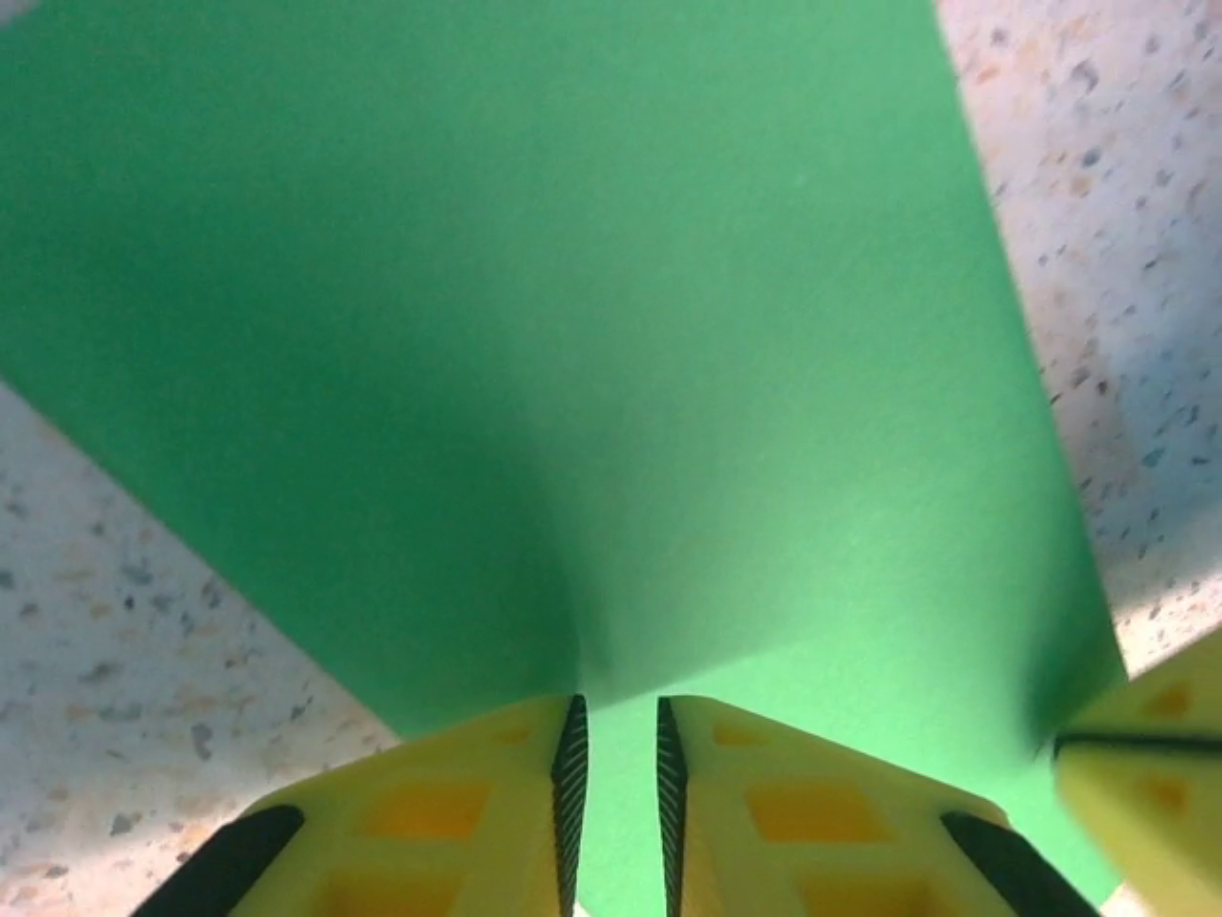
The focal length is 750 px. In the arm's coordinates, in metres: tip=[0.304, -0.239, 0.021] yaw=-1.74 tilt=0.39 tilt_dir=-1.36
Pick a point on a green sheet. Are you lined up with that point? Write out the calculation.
Green sheet: pixel (558, 344)
Spot straight below the gripper: (598, 689)
Offset right in the picture ≈ -0.004 m
Offset up in the picture ≈ 0.047 m
Picture right, in the arm's axes = (cos(yaw), sin(yaw)) = (cos(-1.74), sin(-1.74)) = (-0.168, -0.986)
Picture up, in the arm's axes = (-sin(yaw), cos(yaw)) = (0.986, -0.168)
Move = offset right * picture right + offset up * picture up = -0.004 * (-0.168, -0.986) + 0.047 * (0.986, -0.168) = (0.047, -0.004) m
Target = tip + move = (0.304, -0.239) + (0.047, -0.004) = (0.351, -0.243) m
Length of the move = sqrt(0.047^2 + (-0.004)^2) = 0.047 m
Lined up (within 0.02 m)? 0.047 >= 0.02, so no
